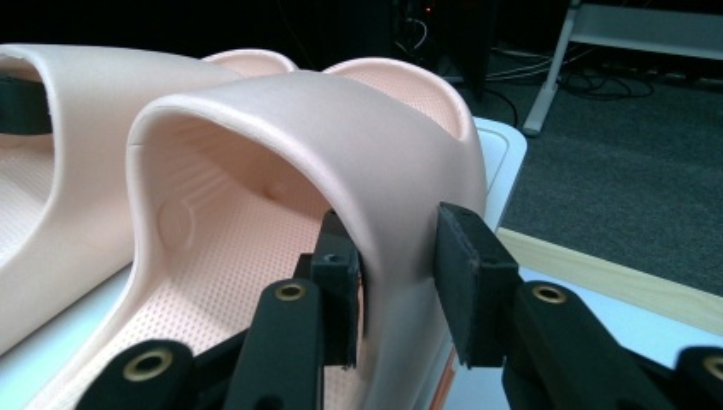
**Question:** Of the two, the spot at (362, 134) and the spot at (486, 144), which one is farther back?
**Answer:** the spot at (486, 144)

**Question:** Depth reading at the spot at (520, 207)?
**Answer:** 129 centimeters

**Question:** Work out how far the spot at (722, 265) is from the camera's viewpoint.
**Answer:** 108 centimeters

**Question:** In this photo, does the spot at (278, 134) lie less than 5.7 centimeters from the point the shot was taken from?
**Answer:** no

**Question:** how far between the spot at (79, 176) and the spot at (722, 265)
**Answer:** 151 centimeters

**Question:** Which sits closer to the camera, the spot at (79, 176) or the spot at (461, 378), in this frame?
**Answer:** the spot at (79, 176)

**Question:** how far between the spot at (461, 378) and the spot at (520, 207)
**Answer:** 111 centimeters

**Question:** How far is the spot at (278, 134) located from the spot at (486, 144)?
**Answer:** 15 centimeters

